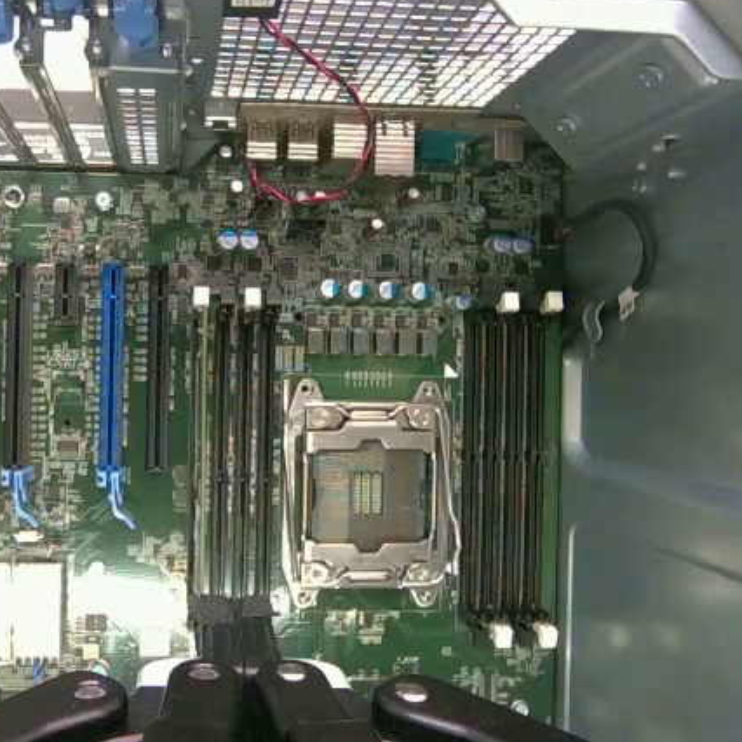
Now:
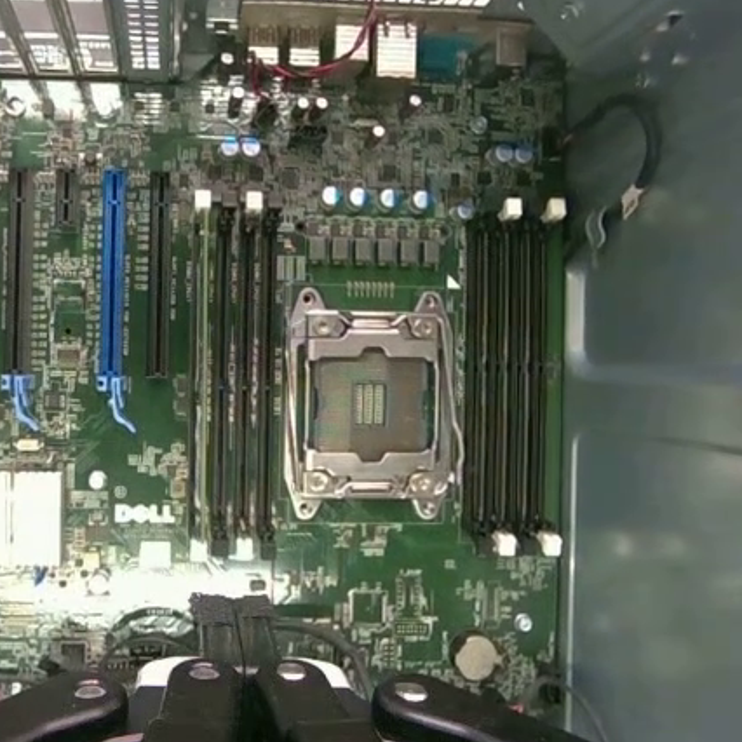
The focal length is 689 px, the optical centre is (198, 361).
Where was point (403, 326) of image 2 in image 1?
[400, 417]
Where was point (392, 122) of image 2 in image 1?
[391, 212]
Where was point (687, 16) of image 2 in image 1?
[682, 140]
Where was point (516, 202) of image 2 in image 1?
[514, 297]
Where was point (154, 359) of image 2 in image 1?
[152, 451]
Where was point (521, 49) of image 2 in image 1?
[519, 145]
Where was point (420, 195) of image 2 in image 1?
[418, 287]
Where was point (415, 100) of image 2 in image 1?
[413, 192]
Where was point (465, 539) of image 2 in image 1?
[462, 626]
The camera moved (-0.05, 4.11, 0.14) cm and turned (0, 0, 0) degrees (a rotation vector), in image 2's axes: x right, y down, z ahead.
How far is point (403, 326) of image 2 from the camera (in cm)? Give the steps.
Same point in image 1: (400, 417)
Lens distortion: small
With the camera's turn undone = (400, 417) rotated by (0, 0, 0) degrees = (400, 417)
Shift in y = 417 - 326 = 91 px
Pixels from centre = 417 - 361 = 56 px
Depth = (focal length * move down - pixels from centre * move ahead) / shift = (689 * 4.11 - 56 * 0.14) / 91 = (2831.79 - 7.84) / 91 = 2823.95 / 91 = 31.0 cm
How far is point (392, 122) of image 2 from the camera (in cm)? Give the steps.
Same point in image 1: (391, 212)
Lens distortion: small
With the camera's turn undone = (391, 212) rotated by (0, 0, 0) degrees = (391, 212)
Shift in y = 212 - 122 = 90 px
Pixels from centre = 212 - 361 = -149 px
Depth = (focal length * move down - pixels from centre * move ahead) / shift = (689 * 4.11 - (-149) * 0.14) / 90 = (2831.79 - (-20.86)) / 90 = 2852.65 / 90 = 31.7 cm
